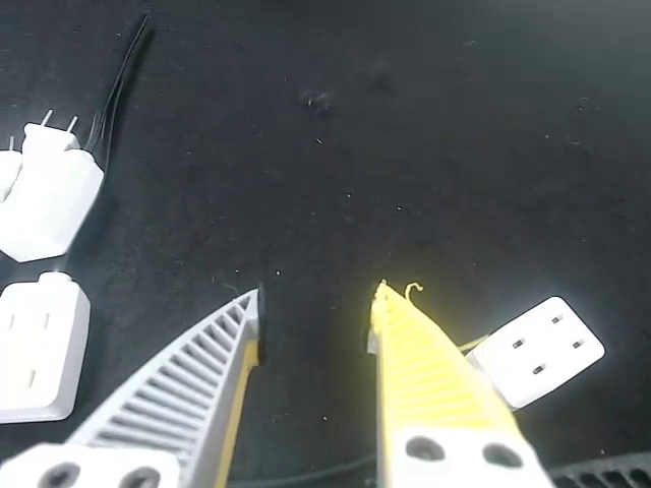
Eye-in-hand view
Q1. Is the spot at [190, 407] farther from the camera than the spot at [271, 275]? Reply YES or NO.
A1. NO

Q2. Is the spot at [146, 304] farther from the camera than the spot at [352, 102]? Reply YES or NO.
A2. NO

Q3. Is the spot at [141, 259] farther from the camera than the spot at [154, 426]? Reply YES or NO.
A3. YES

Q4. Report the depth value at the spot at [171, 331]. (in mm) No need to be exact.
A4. It's 194 mm away.

